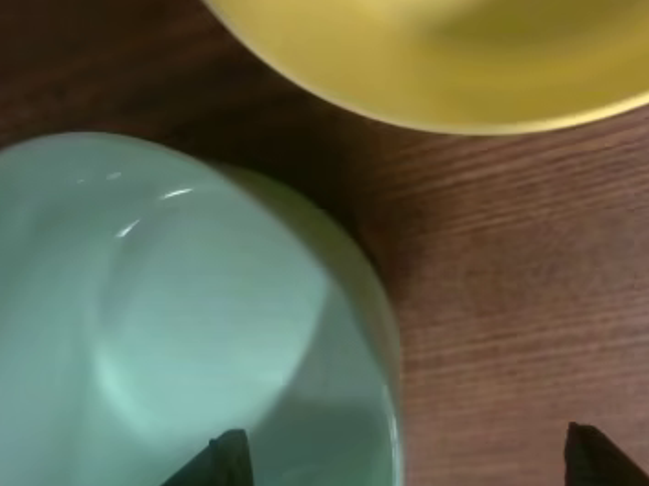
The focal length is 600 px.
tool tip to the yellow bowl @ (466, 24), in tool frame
right: 0.016 meters, up: 0.061 meters and forward: 0.067 meters
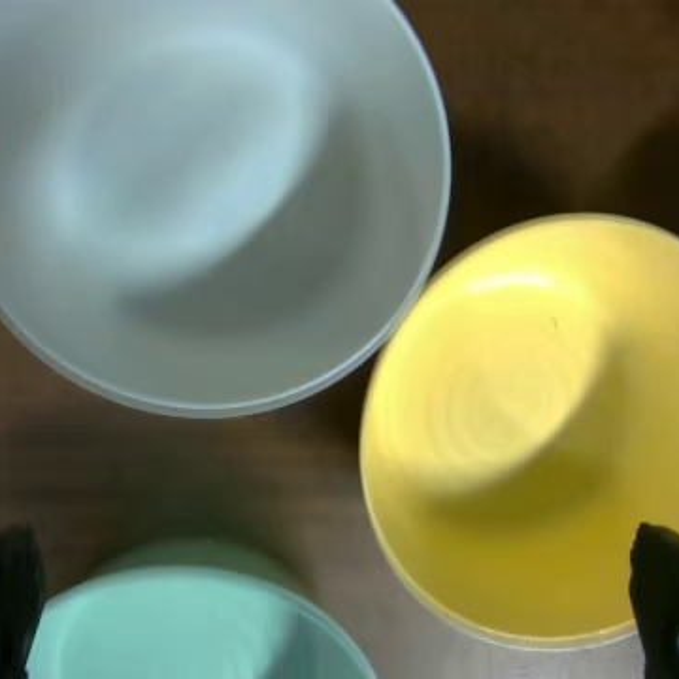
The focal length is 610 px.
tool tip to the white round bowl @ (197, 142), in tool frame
left: 0.040 meters, up: 0.047 meters and forward: 0.126 meters
